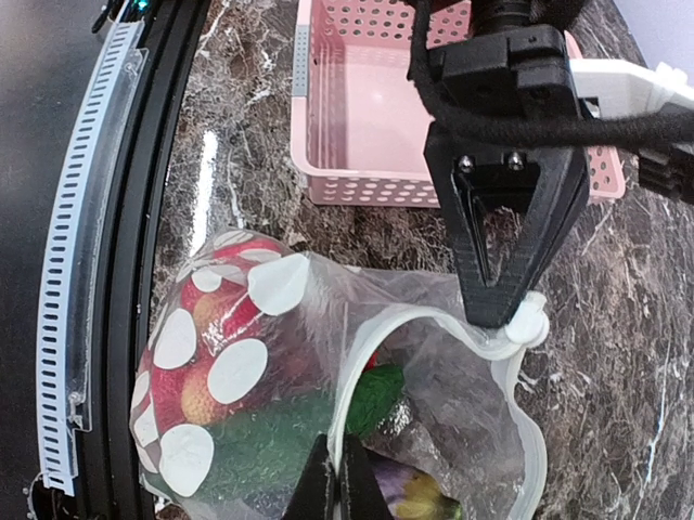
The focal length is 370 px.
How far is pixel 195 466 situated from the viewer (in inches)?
4.62

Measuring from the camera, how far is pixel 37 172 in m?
0.302

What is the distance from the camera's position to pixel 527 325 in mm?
122

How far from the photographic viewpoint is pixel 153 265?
299 millimetres

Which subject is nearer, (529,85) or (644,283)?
(529,85)

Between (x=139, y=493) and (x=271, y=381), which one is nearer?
(x=271, y=381)

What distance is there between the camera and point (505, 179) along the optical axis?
0.139 m

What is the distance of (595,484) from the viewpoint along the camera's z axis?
28.8 centimetres

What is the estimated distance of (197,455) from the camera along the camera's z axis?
12.0 centimetres

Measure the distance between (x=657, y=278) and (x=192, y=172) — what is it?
0.543 metres

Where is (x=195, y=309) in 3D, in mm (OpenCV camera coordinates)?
(-61, 21, 152)

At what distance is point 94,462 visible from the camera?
0.255 m

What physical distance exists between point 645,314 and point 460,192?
1.245 ft

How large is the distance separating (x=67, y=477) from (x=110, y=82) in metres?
0.413

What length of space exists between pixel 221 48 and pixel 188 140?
12.3 cm

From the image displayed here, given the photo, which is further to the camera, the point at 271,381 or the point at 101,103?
the point at 101,103

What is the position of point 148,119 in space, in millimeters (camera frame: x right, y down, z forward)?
(-192, -143, 325)
